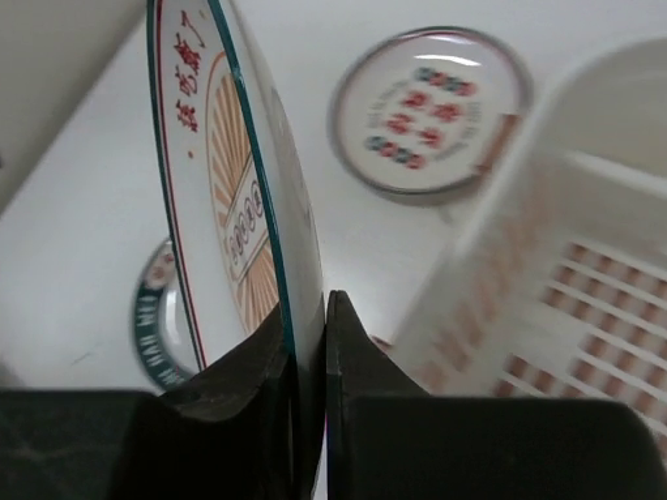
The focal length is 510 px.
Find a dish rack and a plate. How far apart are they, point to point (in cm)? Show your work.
Dish rack: at (590, 280), depth: about 41.8 cm
Plate: at (427, 109), depth: about 53.4 cm
Gap across the image: about 20.3 cm
Depth gap = 53.4 - 41.8 = 11.6 cm
Straight-line distance = sqrt(gap across the image^2 + depth gap^2) = sqrt(20.3^2 + 11.6^2) = 23.4 cm
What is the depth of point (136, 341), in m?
0.53
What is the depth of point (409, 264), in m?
0.48
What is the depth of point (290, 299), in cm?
10.4
